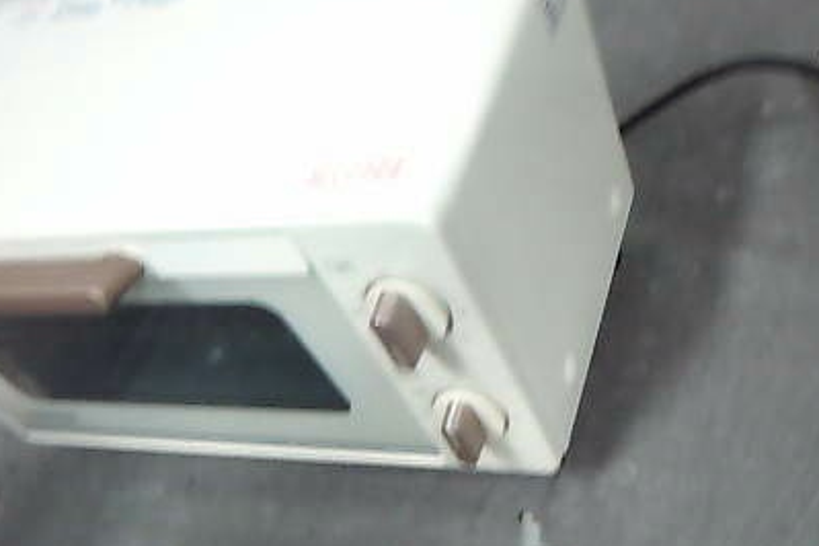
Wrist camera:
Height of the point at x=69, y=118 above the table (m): 0.204
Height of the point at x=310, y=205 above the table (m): 0.203
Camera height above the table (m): 0.404
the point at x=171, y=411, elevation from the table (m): 0.055
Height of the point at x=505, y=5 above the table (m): 0.203
